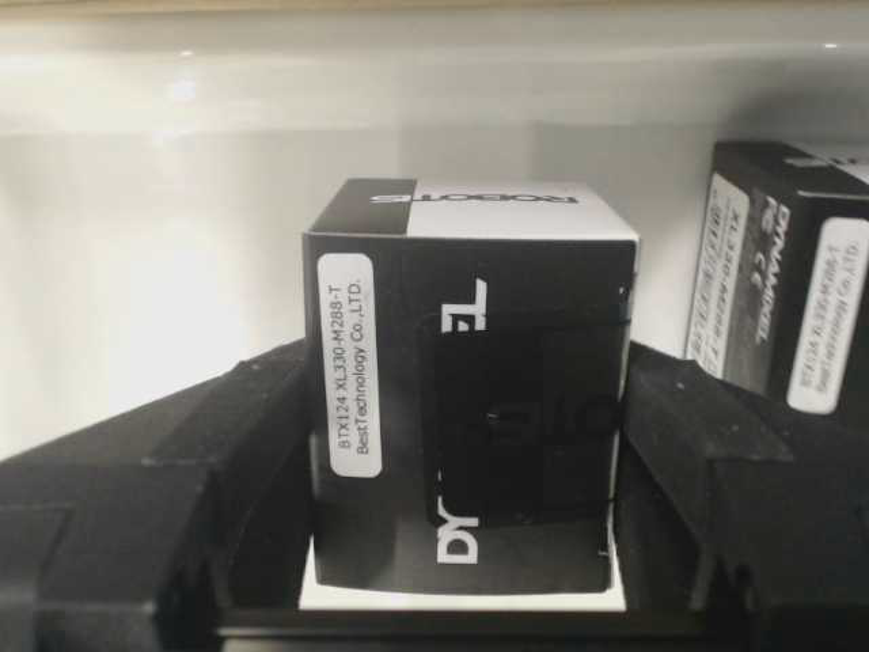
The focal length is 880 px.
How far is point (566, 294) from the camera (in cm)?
11.9
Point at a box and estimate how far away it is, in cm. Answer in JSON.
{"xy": [469, 304], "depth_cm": 11.9}
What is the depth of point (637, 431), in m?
0.128
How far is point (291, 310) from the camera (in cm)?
21.0
